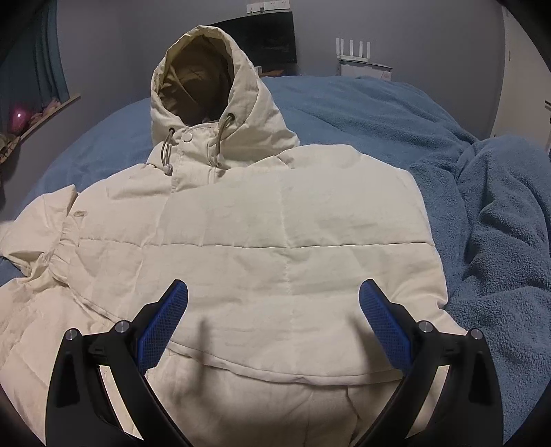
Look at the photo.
**Question:** Let me know the depth of the spot at pixel (307,339). Answer in a sentence.
**Answer:** Seen from the camera, the spot at pixel (307,339) lies at a depth of 12.4 cm.

**Question:** between the spot at pixel (174,122) and the spot at pixel (311,202) which is further from camera
Answer in a sentence.
**Answer:** Between the spot at pixel (174,122) and the spot at pixel (311,202), the greater distance from the camera belongs to the spot at pixel (174,122).

**Question:** Please determine whether the spot at pixel (193,51) is closer to the camera than the spot at pixel (294,372). True or false?
**Answer:** false

**Question:** Where along the depth axis is the spot at pixel (300,237), counting from the camera? Answer in a sentence.
**Answer:** The distance between the camera and the spot at pixel (300,237) comes out to 17.1 cm.

**Question:** Estimate the distance from the camera to the spot at pixel (274,51). Answer in a sentence.
**Answer:** The z-distance from the camera to the spot at pixel (274,51) is 110.3 cm.

**Question:** What is the direct line distance between the spot at pixel (274,51) and the spot at pixel (193,51)? Answer in a sentence.
**Answer:** The spot at pixel (193,51) lies at a distance from the spot at pixel (274,51) of about 119.9 cm.

